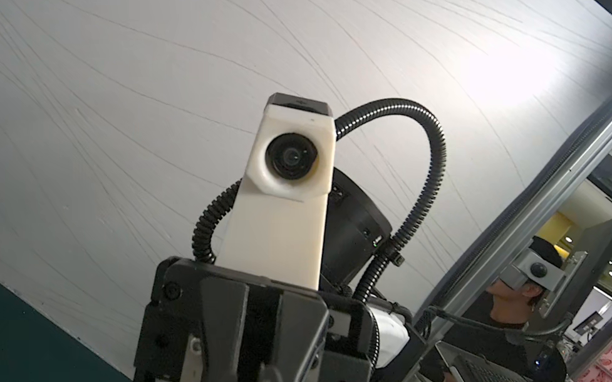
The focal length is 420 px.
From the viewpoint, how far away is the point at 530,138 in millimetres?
743

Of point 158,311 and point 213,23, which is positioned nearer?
point 158,311

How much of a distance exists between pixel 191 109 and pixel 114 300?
36.8 cm

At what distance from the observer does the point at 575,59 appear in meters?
0.72

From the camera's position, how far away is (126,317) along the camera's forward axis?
0.77 metres

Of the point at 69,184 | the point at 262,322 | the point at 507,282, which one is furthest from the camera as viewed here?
the point at 507,282

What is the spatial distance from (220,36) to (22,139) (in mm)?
395

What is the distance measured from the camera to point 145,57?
668mm

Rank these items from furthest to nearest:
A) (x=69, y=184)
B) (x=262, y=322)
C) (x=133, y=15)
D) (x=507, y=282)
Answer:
(x=507, y=282) > (x=69, y=184) > (x=133, y=15) > (x=262, y=322)

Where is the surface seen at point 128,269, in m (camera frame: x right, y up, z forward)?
(-0.330, -0.135, 0.748)

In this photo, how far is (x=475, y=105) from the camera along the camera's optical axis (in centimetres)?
72.5

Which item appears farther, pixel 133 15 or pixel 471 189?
pixel 471 189

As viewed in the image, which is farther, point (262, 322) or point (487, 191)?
point (487, 191)

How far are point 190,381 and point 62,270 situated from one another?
2.295 feet

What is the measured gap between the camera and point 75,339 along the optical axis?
707mm

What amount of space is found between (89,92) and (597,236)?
2.647 feet

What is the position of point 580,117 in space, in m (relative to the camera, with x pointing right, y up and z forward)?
(0.425, 0.113, 0.740)

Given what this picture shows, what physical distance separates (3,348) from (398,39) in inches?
30.04

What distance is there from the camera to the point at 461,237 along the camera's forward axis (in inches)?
30.54

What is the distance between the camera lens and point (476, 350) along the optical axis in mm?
899

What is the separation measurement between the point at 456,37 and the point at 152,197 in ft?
1.85

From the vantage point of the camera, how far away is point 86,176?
704 mm

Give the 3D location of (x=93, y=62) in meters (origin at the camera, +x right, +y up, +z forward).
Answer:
(-0.365, 0.205, 0.662)
